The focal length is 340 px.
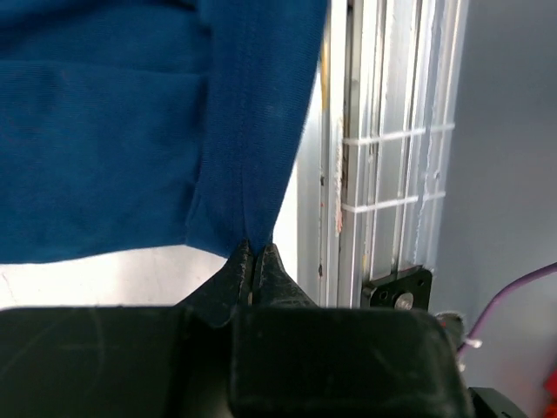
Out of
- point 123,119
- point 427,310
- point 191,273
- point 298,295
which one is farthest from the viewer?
point 427,310

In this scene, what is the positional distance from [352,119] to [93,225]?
17.0 centimetres

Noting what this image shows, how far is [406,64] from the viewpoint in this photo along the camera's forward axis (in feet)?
0.750

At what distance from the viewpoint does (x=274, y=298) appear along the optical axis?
0.284 feet

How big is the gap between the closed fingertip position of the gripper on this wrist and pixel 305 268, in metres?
0.112

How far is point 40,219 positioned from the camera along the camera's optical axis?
0.476 ft

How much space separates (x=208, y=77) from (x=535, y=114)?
12.18 inches

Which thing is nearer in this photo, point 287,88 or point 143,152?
point 287,88

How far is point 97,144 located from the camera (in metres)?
0.147

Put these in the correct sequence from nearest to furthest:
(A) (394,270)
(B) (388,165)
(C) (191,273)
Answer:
(C) (191,273)
(B) (388,165)
(A) (394,270)

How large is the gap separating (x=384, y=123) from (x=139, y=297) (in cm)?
19.1

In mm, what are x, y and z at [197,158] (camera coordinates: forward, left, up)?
(163, 36, 25)

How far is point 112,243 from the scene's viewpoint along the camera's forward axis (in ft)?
0.530

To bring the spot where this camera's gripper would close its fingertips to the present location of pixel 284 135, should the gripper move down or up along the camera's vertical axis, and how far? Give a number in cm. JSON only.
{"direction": "up", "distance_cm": 4.6}

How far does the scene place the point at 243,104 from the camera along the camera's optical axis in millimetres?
135

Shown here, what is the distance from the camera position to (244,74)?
0.434ft

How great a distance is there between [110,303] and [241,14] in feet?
0.502

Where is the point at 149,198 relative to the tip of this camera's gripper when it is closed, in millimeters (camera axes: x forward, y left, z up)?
(13, 53, 24)

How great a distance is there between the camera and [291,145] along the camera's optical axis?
133 mm

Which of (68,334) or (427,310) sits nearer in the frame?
(68,334)

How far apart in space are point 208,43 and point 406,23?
0.462ft

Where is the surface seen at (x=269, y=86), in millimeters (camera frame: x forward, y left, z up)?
(127, 1, 47)

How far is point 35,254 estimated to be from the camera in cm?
14.9

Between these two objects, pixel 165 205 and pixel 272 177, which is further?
pixel 165 205

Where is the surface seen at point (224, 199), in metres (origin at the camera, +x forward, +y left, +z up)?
(0.150, 0.021, 0.005)

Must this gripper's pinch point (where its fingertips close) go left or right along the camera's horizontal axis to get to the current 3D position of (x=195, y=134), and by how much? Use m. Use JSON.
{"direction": "left", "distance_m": 0.031}

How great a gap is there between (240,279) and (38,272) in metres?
0.119
